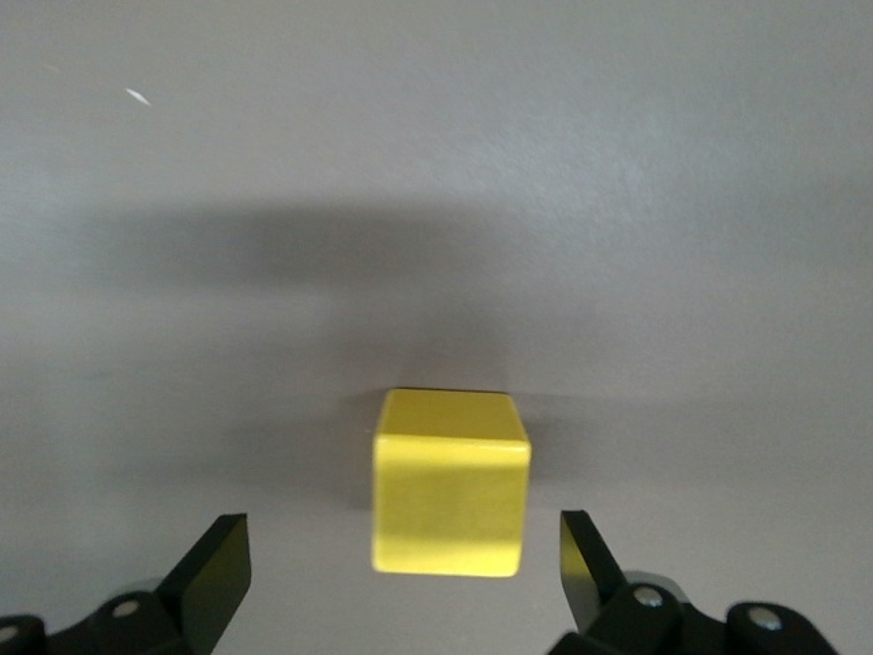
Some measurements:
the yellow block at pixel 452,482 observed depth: 16.9 cm
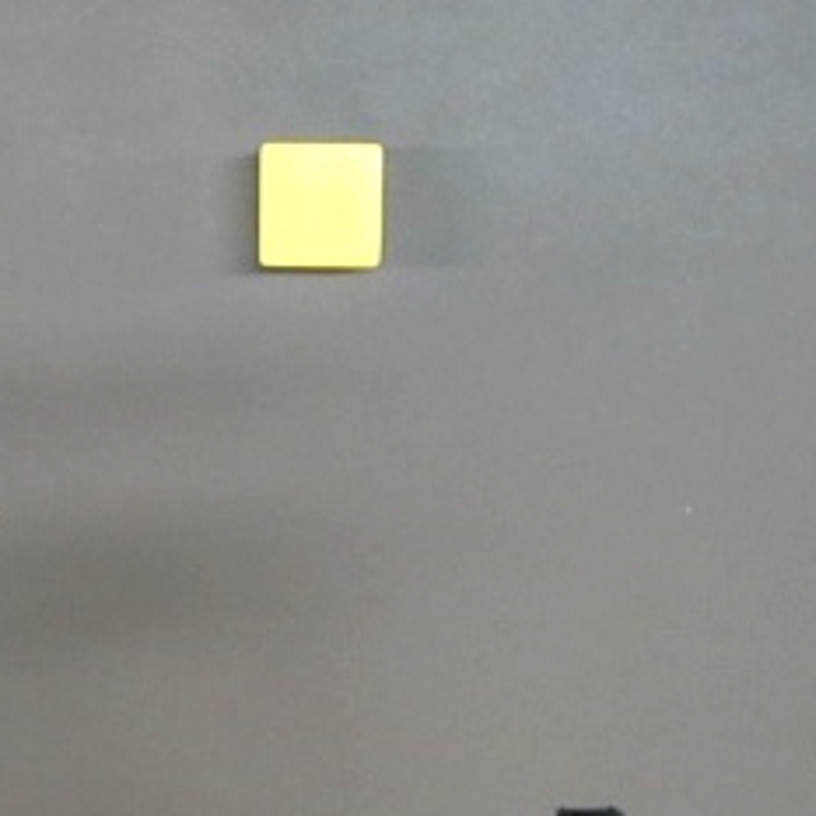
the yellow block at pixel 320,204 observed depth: 54.3 cm
